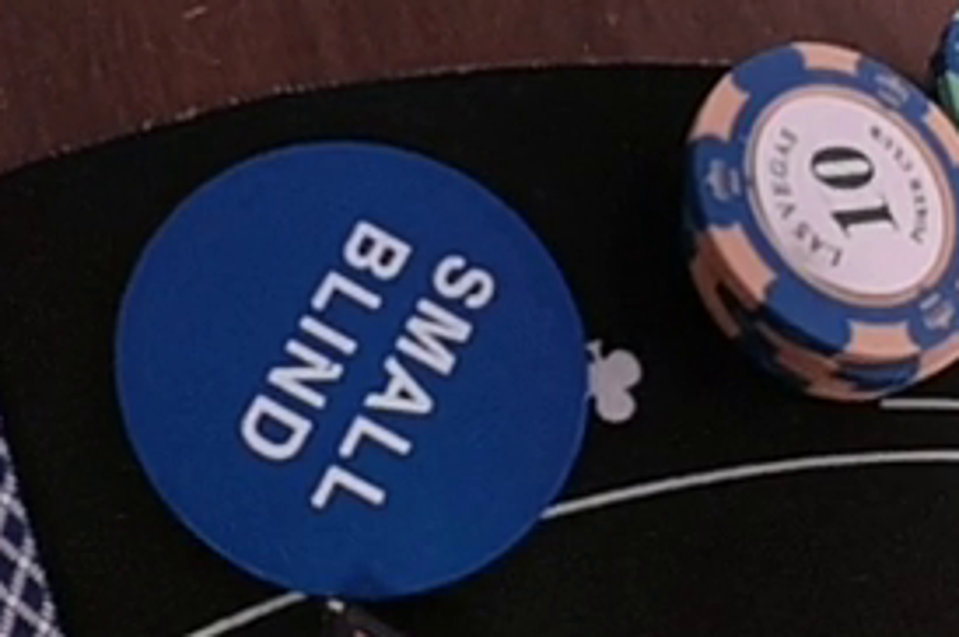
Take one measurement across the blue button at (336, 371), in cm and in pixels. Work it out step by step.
Actual size ≈ 4.8 cm
Edge pixels: (117, 371), (586, 371)
Apparent size = 586 - 117 = 469 px
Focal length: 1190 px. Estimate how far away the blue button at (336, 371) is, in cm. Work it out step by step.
Distance from the camera = focal length * actual size / apparent size = 1190 * 4.8 / 469 = 12.2 cm
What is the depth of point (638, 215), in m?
0.140
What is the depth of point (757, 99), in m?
0.135
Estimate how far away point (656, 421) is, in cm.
13.0
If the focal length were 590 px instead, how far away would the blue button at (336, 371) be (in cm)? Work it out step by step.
Distance from the camera = focal length * actual size / apparent size = 590 * 4.8 / 469 = 6.0 cm
